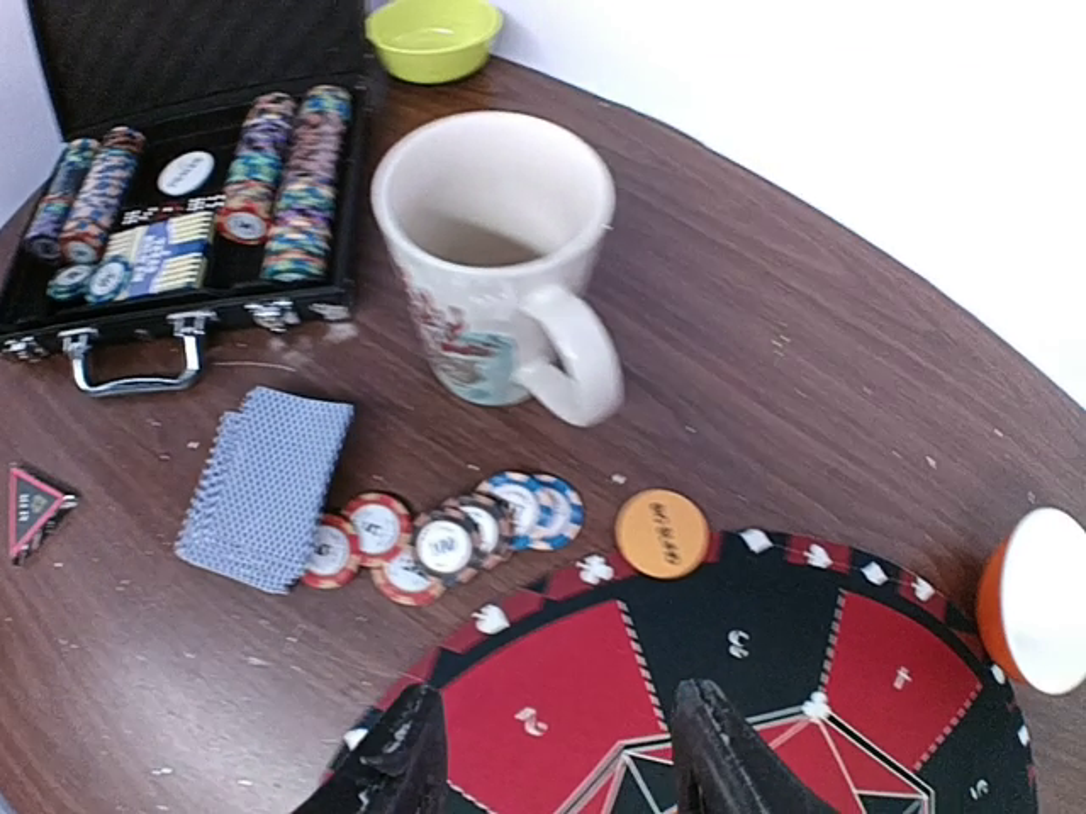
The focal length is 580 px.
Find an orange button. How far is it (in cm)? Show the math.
Position in the image: (662, 535)
Endpoints: (661, 490), (661, 579)
Apparent size = 579 - 490 = 89 px
Real size ≈ 4.8 cm
Distance from the camera = focal length · real size / apparent size = 580 · 4.8 / 89 = 31.3 cm
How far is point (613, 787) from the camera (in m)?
0.244
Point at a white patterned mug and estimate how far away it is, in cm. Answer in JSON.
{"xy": [494, 273], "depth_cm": 19.8}
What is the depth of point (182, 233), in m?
0.324
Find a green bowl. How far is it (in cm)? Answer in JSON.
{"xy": [433, 34], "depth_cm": 44.0}
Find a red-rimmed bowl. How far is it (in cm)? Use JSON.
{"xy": [1035, 601], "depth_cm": 28.2}
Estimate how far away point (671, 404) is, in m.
0.335
